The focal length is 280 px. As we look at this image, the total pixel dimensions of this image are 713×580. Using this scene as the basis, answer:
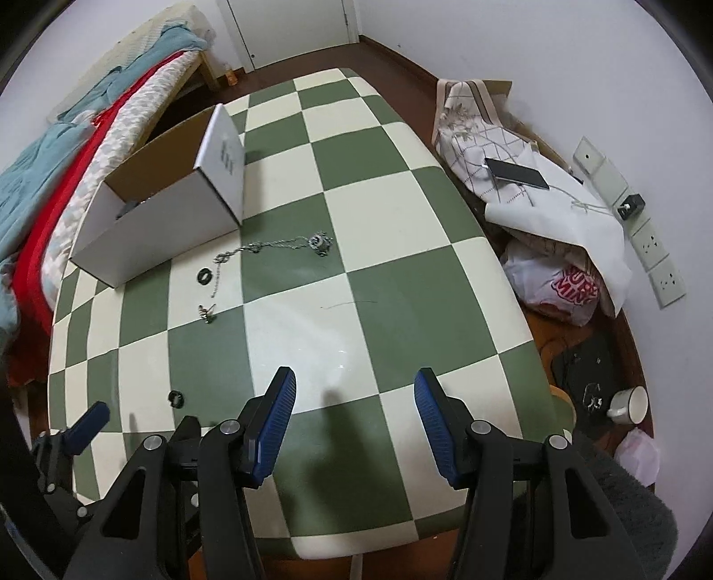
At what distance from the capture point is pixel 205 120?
196 millimetres

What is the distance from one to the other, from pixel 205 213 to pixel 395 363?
172mm

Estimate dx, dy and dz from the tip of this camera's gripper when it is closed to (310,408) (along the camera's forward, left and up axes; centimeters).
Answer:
(1.9, 2.7, -2.4)

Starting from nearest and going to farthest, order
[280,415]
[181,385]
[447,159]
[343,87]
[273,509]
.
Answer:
1. [280,415]
2. [273,509]
3. [181,385]
4. [343,87]
5. [447,159]

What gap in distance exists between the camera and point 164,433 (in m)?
0.149

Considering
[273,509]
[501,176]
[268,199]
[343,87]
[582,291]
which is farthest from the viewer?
[501,176]

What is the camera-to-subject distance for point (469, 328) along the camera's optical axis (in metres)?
0.153

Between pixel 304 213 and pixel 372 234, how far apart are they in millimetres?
57

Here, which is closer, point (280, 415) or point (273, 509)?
point (280, 415)

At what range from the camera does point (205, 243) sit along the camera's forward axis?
0.206 metres

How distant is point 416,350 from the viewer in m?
0.153

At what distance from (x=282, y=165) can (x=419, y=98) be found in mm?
1150

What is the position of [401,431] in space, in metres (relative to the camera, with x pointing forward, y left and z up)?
(0.137, -0.025, -0.070)

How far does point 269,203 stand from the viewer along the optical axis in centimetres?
21.1

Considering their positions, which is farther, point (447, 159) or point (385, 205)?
point (447, 159)

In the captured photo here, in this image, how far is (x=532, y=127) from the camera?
0.546 meters

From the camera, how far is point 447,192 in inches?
7.59

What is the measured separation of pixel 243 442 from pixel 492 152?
0.693 meters

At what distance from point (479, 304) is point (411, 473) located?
0.107 meters

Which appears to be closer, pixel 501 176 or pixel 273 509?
pixel 273 509

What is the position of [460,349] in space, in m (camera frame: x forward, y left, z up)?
(0.149, -0.061, -0.027)

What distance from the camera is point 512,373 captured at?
0.457 ft

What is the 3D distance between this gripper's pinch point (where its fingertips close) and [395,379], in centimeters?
3.0

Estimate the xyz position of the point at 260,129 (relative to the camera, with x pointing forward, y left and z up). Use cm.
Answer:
(26.4, 11.2, 20.5)

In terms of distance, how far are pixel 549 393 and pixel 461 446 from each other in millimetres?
110

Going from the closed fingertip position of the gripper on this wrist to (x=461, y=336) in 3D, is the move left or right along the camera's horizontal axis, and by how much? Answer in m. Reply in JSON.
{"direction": "right", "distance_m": 0.061}

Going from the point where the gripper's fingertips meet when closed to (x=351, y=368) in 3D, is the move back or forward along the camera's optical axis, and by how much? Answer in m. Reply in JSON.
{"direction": "forward", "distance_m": 0.025}
